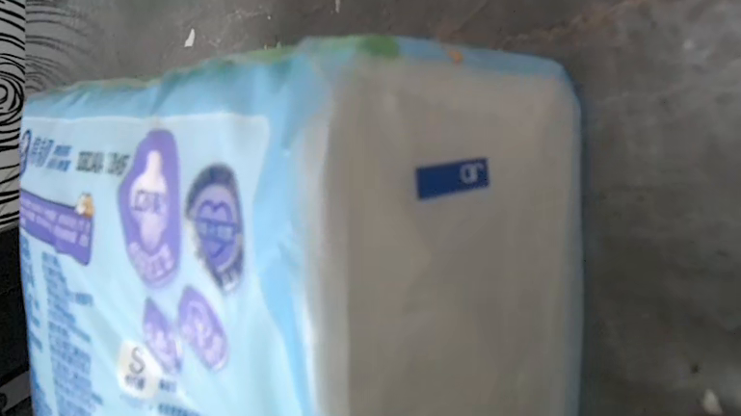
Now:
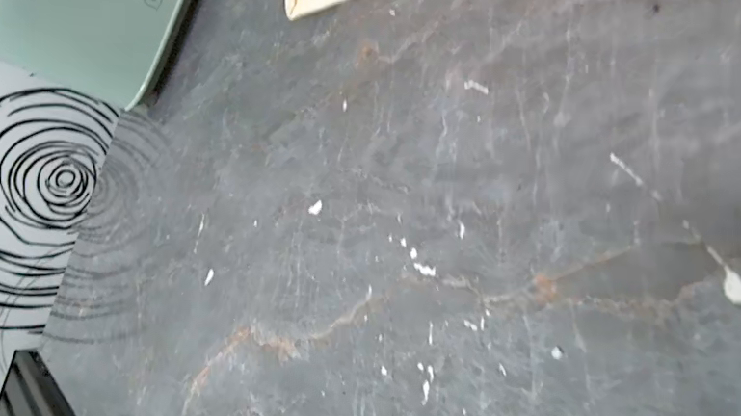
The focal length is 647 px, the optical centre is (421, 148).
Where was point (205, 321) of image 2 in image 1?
hidden
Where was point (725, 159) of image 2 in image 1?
out of view
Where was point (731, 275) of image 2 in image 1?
out of view
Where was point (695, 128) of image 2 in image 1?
out of view
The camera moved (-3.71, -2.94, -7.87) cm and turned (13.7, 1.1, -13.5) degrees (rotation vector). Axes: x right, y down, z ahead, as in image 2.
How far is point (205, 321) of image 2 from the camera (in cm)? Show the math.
Match in image 1: hidden, so can't triangulate
Depth by eye ≈ 39.9 cm
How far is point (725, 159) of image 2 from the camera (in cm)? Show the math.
Match in image 1: out of view, so can't triangulate
Depth by eye ≈ 18.1 cm
